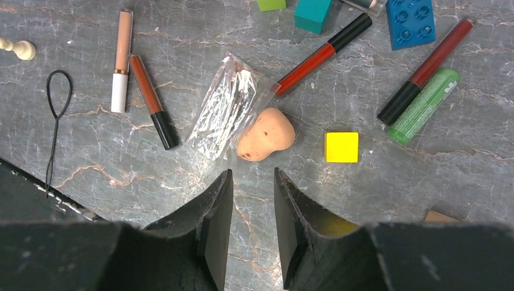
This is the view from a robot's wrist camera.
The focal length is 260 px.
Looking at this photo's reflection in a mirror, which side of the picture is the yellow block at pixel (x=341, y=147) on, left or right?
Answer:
left
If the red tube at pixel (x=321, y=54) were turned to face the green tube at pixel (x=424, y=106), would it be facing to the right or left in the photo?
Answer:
right
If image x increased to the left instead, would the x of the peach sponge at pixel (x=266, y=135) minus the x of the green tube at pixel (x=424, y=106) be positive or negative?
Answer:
positive
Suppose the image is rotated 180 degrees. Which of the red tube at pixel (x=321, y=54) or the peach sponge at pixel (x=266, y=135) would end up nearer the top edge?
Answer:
the peach sponge
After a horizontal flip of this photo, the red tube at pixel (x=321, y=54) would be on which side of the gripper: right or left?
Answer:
left
